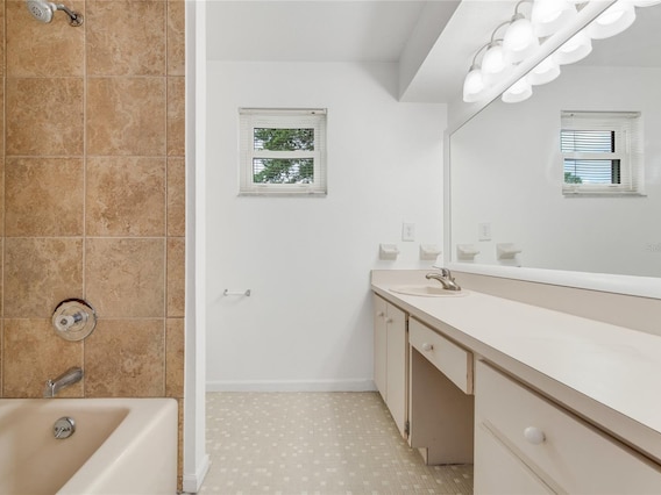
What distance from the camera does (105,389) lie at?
4.05ft

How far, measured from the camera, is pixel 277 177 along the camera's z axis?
2.32m

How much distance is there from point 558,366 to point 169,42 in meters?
1.60

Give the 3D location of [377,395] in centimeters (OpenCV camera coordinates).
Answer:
(31, 99, 223)

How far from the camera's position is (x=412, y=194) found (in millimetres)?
2324

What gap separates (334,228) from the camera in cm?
228

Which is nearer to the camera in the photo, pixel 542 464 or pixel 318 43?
pixel 542 464

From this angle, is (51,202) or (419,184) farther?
(419,184)

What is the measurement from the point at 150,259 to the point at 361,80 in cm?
183

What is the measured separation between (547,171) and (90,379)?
1.98m

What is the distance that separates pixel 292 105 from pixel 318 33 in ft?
1.49

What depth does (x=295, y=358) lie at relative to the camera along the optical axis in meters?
2.28

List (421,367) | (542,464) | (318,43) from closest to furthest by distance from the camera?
1. (542,464)
2. (421,367)
3. (318,43)

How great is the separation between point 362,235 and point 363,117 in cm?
81

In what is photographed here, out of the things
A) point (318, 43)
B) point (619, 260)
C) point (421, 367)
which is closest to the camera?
point (619, 260)

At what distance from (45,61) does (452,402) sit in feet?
7.13

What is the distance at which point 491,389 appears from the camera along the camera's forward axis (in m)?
0.85

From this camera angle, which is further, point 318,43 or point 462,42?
point 318,43

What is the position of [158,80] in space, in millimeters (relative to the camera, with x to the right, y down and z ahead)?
(-666, -647, 1259)

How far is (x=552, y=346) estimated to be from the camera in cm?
83

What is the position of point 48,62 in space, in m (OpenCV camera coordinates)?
(-1.08, -0.71, 1.22)

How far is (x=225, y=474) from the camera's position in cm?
141

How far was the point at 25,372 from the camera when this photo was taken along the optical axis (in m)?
1.22
